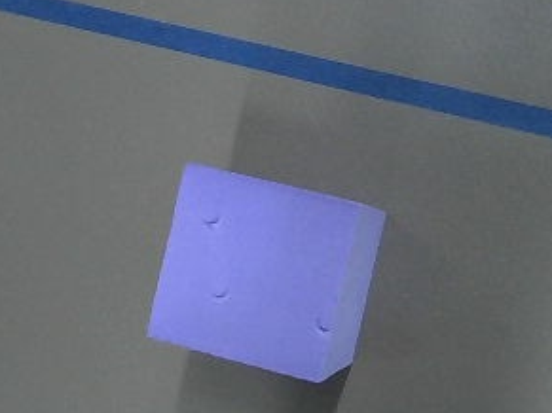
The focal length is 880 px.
How far away does the spot at x=27, y=8 sit from the point where this was shot? About 14.9 inches
Is there a purple block in view? Return a boolean. True
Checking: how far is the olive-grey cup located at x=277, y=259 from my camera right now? No olive-grey cup in view
How far away from the viewer does the spot at x=35, y=188 sit? About 14.7 inches
